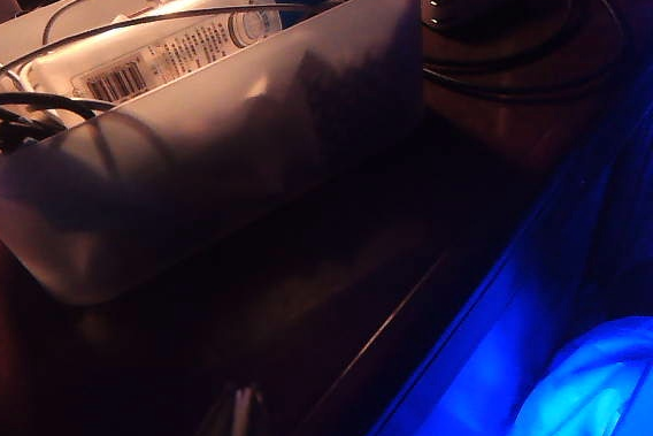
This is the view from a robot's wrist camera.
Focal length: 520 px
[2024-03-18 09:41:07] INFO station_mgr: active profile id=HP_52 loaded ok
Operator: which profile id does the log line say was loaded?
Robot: the log says profile HP_52 was loaded.
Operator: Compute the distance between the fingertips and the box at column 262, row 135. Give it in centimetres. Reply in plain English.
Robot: The gap is 14.7 cm.
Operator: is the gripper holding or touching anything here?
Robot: no, nothing can be seen being held or touched by a gripper.
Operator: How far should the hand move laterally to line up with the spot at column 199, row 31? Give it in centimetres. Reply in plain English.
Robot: Best guess: 3.7 cm left.
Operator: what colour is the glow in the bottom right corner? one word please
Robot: blue
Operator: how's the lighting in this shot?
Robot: it's mostly dark, with a warm glow at the top left and strong blue light at the bottom right.
